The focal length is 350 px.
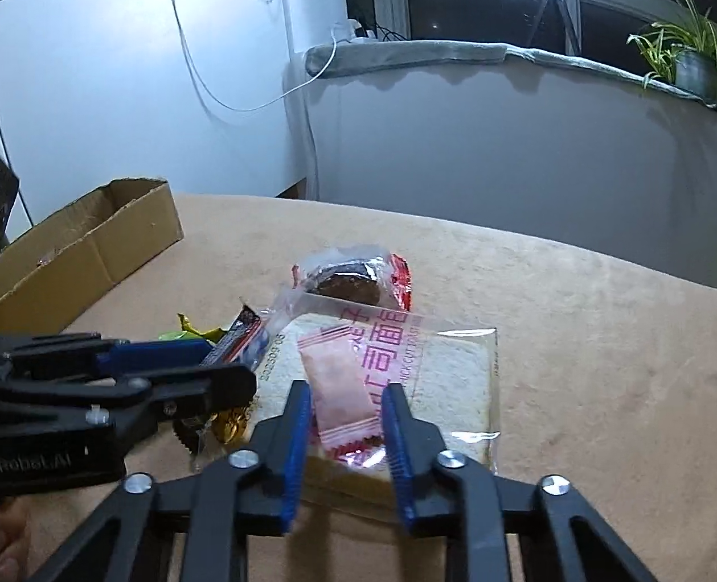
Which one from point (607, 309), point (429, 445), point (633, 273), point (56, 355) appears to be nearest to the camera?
point (429, 445)

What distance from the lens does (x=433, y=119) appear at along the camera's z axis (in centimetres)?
63.3

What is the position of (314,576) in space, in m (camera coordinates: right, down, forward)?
(-0.015, 0.108, 0.100)

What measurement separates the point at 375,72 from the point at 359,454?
71.9 centimetres

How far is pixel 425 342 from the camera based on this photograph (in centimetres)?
14.7

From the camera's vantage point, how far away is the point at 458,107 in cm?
59.7

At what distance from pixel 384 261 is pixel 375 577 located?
186mm

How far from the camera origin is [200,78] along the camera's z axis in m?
0.471

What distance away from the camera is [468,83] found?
0.563 meters

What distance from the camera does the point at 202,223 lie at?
0.357 metres

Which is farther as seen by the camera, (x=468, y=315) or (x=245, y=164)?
(x=245, y=164)

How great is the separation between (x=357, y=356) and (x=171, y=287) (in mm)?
201

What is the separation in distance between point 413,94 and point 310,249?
510 millimetres

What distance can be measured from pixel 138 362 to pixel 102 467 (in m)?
0.085

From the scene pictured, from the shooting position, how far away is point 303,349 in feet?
0.443

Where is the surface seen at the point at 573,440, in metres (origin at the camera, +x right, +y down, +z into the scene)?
(0.107, 0.072, 0.137)

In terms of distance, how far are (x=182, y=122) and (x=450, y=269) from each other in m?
0.489

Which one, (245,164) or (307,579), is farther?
(245,164)

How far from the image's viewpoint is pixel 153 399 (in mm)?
92

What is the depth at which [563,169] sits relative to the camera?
0.570 m

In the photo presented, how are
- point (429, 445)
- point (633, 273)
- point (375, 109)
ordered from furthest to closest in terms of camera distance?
1. point (375, 109)
2. point (633, 273)
3. point (429, 445)

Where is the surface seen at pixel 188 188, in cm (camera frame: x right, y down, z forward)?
(-28.6, -17.8, 52.9)
